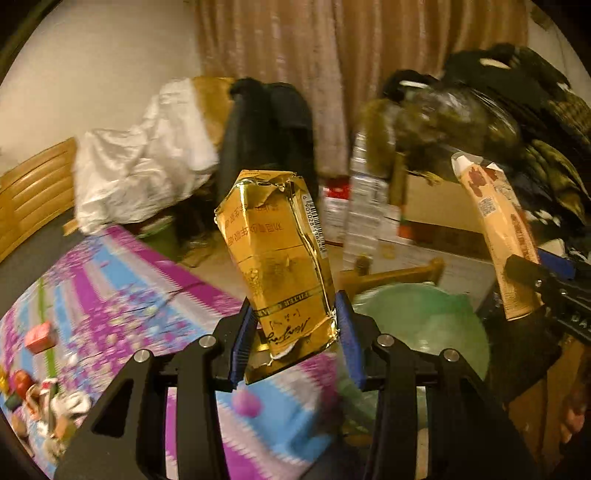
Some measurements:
Question: Which is nearer in depth, the crumpled gold packet seen at x=275, y=255 or the desk seen at x=148, y=281?
Answer: the crumpled gold packet

Question: what is distance of the point at x=108, y=285 to the camera
Say it as you would aloud.
Answer: four hundred twenty-six millimetres

Question: Checking: how far is the desk seen at x=148, y=281 from the crumpled gold packet seen at x=275, y=255? Say it as you would aloud.
Answer: four hundred eighty millimetres

